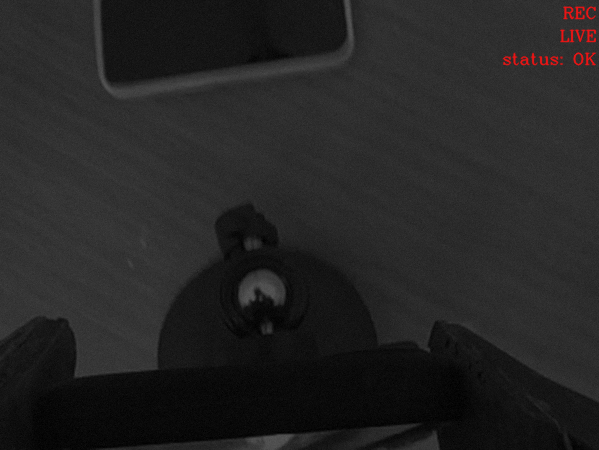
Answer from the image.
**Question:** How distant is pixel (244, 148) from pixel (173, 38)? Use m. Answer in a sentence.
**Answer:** My estimate is 0.08 m.

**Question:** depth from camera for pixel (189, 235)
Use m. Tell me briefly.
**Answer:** Estimated at 0.41 m.

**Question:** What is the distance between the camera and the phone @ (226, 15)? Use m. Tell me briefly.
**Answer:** Estimated at 0.41 m.

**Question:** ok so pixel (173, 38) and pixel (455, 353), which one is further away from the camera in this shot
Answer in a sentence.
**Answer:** The farther one is pixel (173, 38).

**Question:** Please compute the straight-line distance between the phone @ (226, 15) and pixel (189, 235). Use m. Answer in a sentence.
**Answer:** They're about 0.13 m apart.

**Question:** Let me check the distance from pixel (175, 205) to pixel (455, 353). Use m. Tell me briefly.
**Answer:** About 0.30 m.

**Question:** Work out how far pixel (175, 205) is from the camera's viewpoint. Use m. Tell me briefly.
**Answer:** Maybe 0.41 m.

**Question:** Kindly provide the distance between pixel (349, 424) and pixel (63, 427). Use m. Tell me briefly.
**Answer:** About 0.05 m apart.

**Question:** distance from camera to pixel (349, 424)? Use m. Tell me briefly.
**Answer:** About 0.12 m.

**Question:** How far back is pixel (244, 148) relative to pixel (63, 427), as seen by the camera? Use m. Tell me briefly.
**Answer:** 0.30 m.

